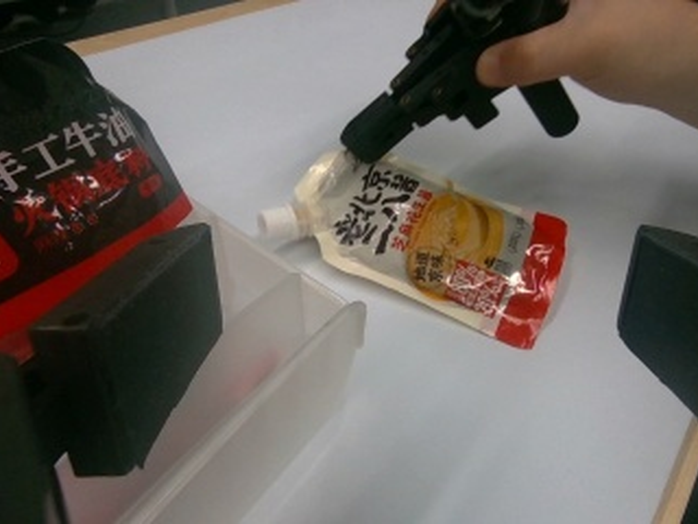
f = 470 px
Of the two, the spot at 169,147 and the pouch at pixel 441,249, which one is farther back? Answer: the spot at 169,147
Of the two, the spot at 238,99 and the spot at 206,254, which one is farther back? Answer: the spot at 238,99
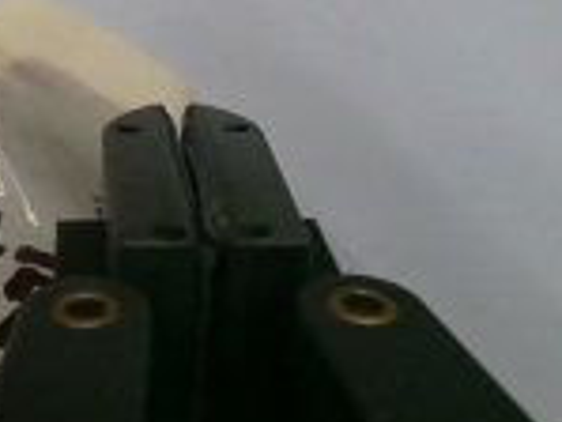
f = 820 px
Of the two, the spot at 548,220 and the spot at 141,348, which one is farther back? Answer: the spot at 548,220
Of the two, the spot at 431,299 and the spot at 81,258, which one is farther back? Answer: the spot at 431,299
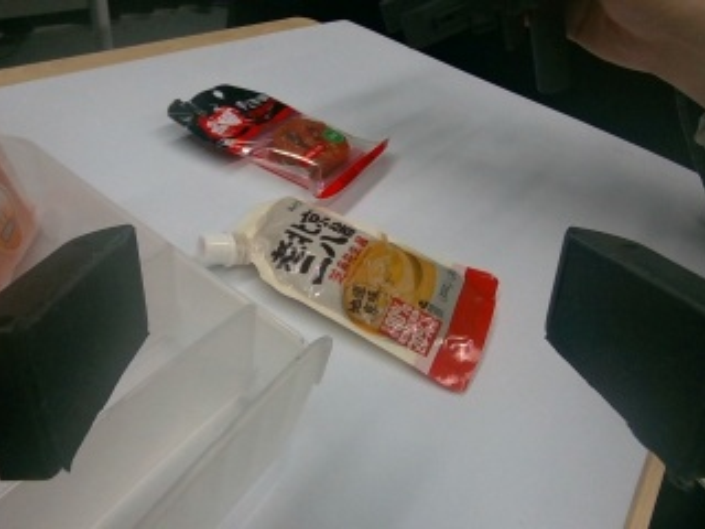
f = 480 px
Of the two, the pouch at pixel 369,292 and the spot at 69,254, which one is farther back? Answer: the pouch at pixel 369,292
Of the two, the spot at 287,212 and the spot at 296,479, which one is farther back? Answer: the spot at 287,212
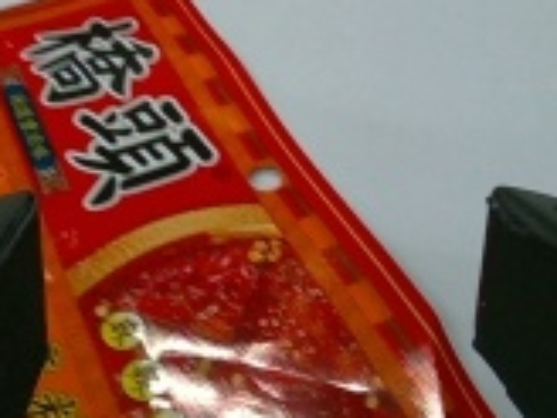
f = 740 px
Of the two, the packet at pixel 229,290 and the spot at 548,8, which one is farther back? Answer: the spot at 548,8
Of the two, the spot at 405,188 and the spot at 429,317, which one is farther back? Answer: the spot at 405,188
